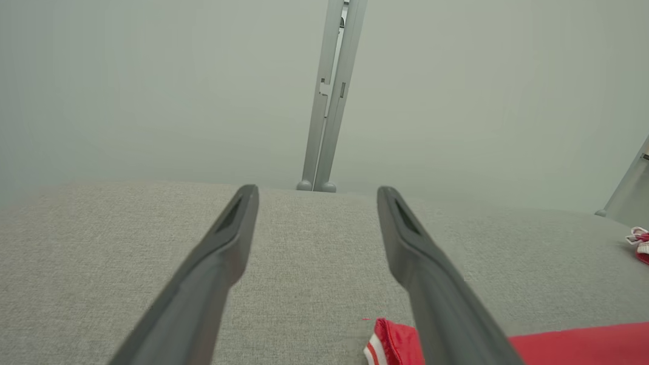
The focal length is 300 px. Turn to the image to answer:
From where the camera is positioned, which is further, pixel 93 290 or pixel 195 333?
pixel 93 290

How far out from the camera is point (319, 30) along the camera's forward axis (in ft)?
2.06

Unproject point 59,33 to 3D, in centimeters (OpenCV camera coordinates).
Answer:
(-54.2, -30.6, 54.9)

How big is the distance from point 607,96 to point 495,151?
33.7 cm

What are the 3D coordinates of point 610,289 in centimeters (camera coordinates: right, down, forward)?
(35.4, 13.3, 36.9)

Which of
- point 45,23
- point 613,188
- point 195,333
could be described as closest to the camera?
point 195,333

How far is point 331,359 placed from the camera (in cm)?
22.5

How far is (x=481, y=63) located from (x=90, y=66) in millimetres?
884

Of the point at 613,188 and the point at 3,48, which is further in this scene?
the point at 613,188

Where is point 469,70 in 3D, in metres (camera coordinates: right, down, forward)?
(0.347, -0.271, 0.716)

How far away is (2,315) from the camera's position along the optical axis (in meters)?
0.20

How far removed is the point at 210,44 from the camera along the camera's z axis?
1.993ft

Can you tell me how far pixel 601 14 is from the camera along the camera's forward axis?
2.327 ft

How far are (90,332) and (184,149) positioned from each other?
1.823ft

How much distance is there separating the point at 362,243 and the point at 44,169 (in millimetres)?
799

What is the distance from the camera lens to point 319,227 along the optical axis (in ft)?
1.23

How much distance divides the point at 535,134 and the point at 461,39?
0.36 meters

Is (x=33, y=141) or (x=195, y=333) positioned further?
(x=33, y=141)

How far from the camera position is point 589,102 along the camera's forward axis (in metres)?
0.81

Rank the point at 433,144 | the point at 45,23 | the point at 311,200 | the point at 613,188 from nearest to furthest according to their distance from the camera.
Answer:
the point at 311,200 → the point at 45,23 → the point at 433,144 → the point at 613,188

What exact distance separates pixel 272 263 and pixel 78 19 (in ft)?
2.14

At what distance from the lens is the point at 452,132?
784mm

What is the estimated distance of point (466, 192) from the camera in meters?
0.88
